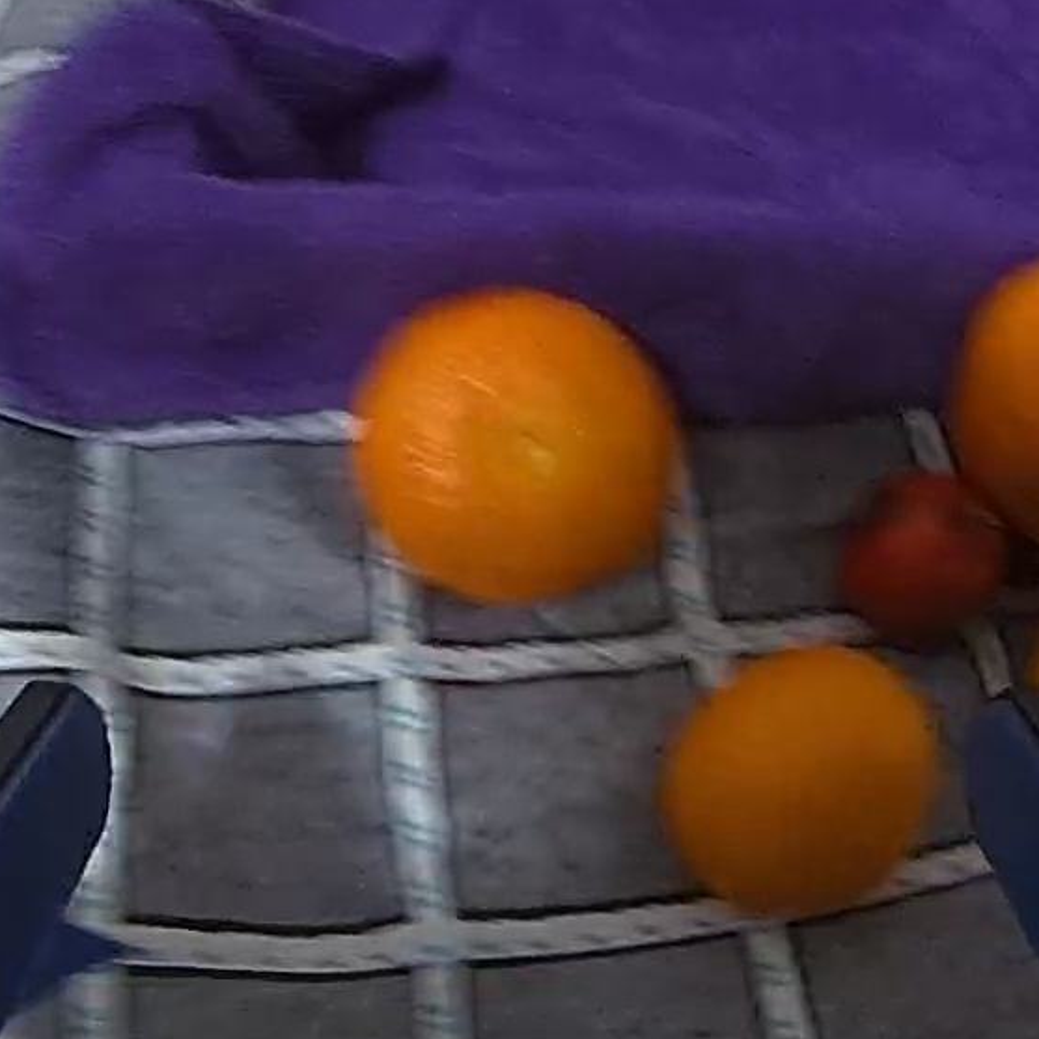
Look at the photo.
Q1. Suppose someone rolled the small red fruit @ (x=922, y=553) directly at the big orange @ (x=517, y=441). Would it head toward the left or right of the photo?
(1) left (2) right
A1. 1

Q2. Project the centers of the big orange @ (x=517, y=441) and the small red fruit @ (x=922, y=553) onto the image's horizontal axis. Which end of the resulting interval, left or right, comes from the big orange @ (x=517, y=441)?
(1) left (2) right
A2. 1

